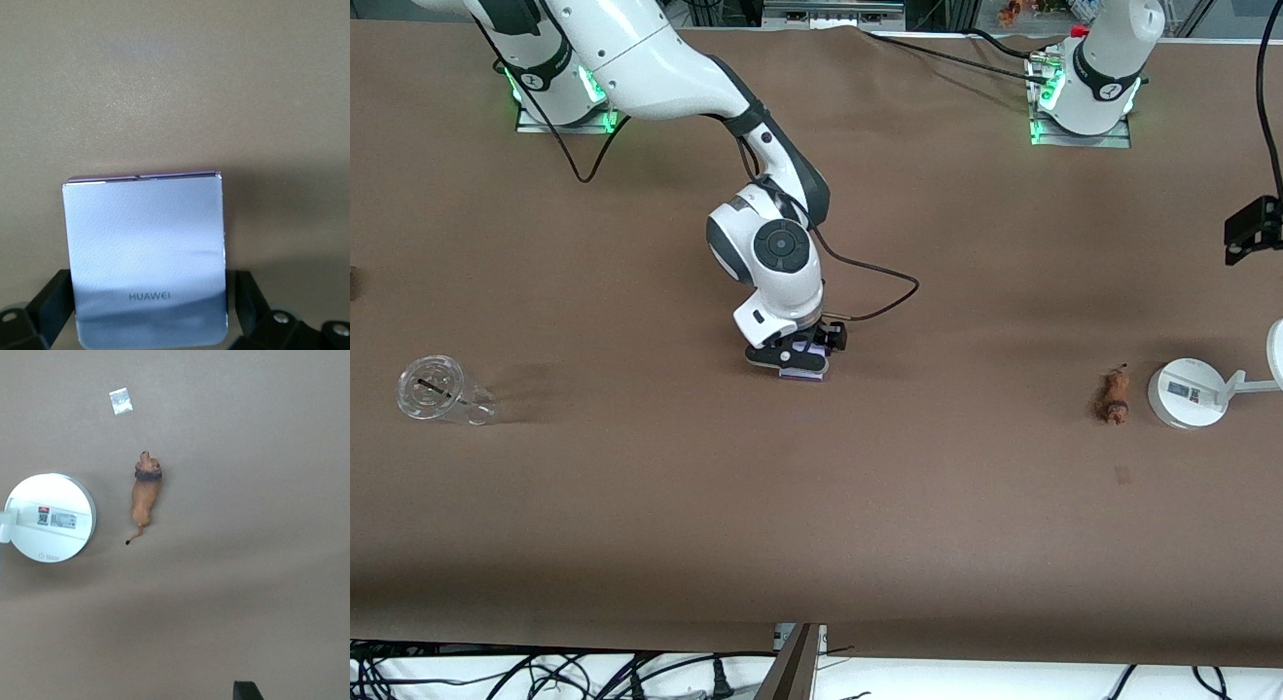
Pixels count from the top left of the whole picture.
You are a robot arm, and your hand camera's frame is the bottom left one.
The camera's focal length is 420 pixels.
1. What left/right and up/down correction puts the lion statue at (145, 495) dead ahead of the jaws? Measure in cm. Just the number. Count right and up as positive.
[+1.9, +7.6]
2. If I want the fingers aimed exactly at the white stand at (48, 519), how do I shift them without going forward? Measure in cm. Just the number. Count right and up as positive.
[-10.8, +4.5]
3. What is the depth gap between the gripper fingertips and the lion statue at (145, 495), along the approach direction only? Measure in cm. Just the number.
36.0
